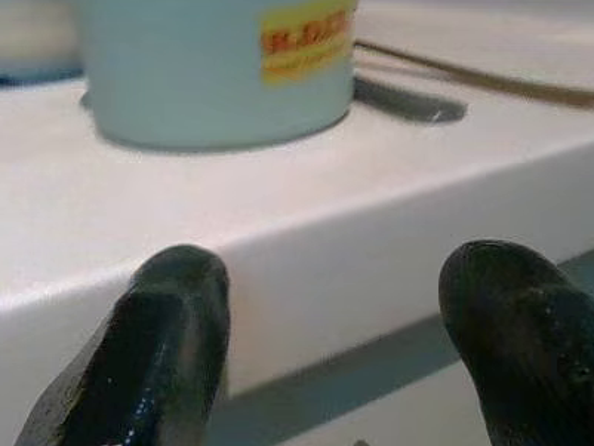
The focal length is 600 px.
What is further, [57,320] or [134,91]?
[134,91]

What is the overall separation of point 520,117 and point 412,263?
6.9cm

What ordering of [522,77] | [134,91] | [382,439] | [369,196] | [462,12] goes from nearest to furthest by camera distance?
[369,196] → [134,91] → [382,439] → [522,77] → [462,12]

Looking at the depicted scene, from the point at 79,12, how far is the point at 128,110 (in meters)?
0.030

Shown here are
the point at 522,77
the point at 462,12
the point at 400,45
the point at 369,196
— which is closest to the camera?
the point at 369,196

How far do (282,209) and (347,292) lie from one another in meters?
0.024

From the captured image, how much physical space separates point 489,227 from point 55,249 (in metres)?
0.101

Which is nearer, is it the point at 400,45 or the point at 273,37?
the point at 273,37

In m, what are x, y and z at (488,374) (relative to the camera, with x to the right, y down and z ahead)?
(0.028, 0.022, 0.086)

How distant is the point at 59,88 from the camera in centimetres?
25.0

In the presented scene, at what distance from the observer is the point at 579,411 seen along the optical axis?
0.202ft

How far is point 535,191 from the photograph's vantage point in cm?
15.4

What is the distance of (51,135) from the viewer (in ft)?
0.617

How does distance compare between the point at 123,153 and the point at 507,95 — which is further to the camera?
the point at 507,95

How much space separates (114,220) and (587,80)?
179 millimetres

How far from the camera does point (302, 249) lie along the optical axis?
12.2cm

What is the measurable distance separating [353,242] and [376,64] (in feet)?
0.465

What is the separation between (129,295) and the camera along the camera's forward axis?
86 mm

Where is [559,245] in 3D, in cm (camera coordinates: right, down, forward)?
(7.3, 0.6, 16.7)

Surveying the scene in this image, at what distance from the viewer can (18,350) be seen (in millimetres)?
99

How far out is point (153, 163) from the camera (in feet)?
0.518

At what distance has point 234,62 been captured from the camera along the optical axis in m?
0.151

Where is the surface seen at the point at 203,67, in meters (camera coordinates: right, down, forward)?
(-0.024, -0.039, 0.151)
